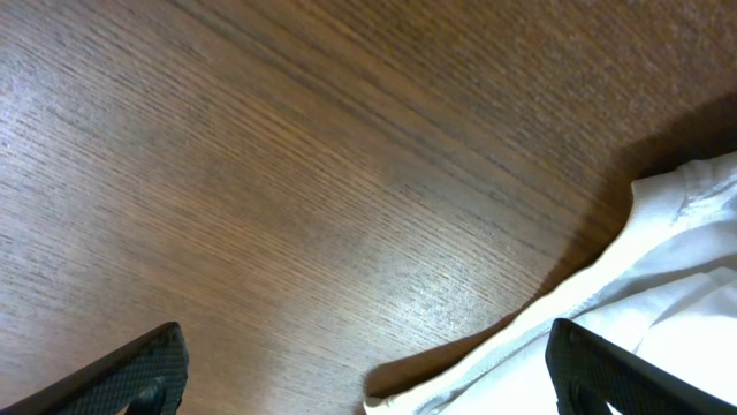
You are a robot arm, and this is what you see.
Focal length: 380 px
left or right to line up w/ the white fabric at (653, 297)?
A) left
B) right
B
Distance the end effector must still advance to come level with the white fabric?
A) 1.3 centimetres
B) 0.7 centimetres
C) 2.6 centimetres
D) 5.3 centimetres
D
